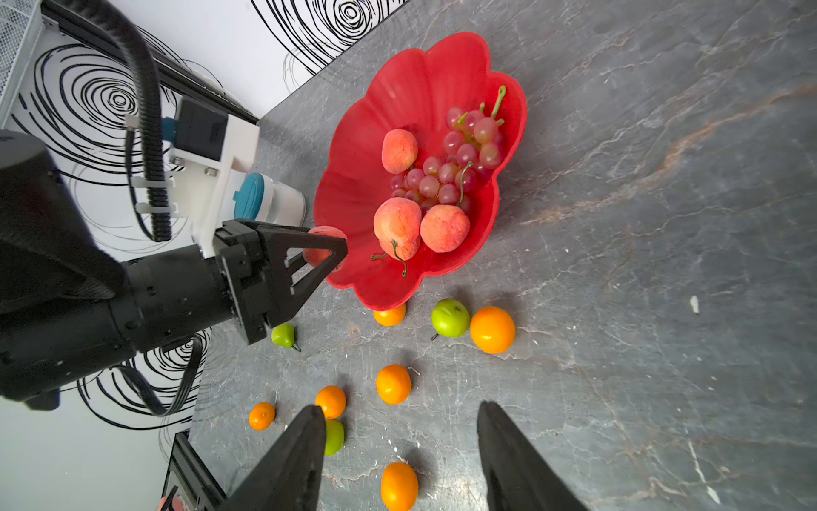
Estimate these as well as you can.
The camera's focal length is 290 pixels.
For the teal lid to reach the orange ball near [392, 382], which depth direction relative to the camera is needed: farther or closer?
(A) closer
(B) farther
A
which way does the red fruit bowl near [424, 82] move in the image to get to the orange ball, up or down?
(A) down
(B) up
A
In the picture, would the red fruit bowl near [424, 82] be moved right or left to get to the teal lid?
(A) left
(B) right
A
Is the orange ball narrower than a width of 1 cm?
(A) Yes
(B) No
B
For reaching the orange ball, does the teal lid go up or down in the picture?
(A) up
(B) down
B
Which way, left or right, should the orange ball be dragged across the image to reach the teal lid?
(A) right
(B) left
B
